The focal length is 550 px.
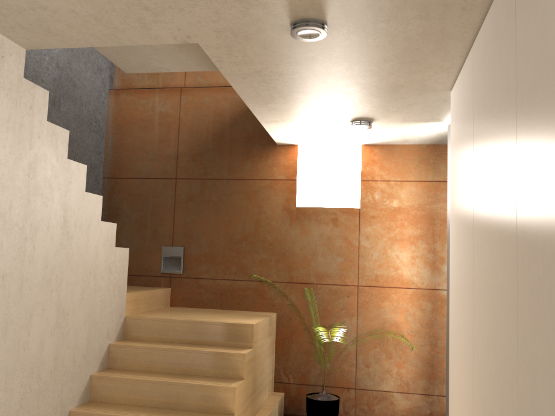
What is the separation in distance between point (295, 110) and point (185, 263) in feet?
6.74

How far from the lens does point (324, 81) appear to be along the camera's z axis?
134 inches

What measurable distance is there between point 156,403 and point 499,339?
249 cm

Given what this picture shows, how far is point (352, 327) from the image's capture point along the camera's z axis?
503 cm

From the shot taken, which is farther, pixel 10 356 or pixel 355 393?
pixel 355 393

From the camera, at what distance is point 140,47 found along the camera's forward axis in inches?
147

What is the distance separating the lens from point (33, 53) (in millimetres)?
4396

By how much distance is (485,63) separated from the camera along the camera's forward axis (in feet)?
7.99

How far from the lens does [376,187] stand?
512cm

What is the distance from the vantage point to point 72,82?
4983 millimetres

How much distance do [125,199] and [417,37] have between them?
12.0 ft

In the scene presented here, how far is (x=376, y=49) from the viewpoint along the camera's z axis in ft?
9.47

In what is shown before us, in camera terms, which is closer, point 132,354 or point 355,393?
point 132,354

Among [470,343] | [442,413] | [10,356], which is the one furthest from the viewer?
[442,413]

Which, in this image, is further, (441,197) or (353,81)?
(441,197)

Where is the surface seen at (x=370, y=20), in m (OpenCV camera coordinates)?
(0.43, -0.86, 2.54)

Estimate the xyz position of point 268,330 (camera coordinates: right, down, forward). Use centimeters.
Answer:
(-8, 106, 475)

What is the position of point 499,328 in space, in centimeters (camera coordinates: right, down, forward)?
(82, 45, 207)

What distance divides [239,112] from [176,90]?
71 cm

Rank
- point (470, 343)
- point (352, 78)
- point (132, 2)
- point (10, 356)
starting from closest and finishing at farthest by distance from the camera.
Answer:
1. point (132, 2)
2. point (470, 343)
3. point (10, 356)
4. point (352, 78)

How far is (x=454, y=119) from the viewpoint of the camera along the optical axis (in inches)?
131

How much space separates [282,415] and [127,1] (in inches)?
152

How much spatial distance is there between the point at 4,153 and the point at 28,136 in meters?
0.23
